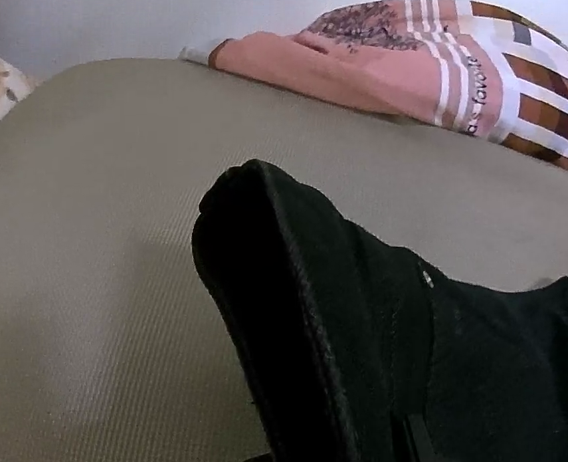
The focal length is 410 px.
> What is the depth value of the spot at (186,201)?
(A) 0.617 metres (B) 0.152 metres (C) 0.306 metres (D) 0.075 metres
(C) 0.306 metres
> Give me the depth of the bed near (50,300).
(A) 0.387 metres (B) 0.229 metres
(B) 0.229 metres
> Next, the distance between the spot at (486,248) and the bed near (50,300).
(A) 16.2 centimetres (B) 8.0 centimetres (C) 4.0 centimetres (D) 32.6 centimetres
(D) 32.6 centimetres
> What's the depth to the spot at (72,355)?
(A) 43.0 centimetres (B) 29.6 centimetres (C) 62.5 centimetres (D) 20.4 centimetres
(D) 20.4 centimetres
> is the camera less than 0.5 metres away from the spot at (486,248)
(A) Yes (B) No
(A) Yes
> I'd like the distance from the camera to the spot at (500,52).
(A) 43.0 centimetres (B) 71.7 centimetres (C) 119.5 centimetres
(A) 43.0 centimetres
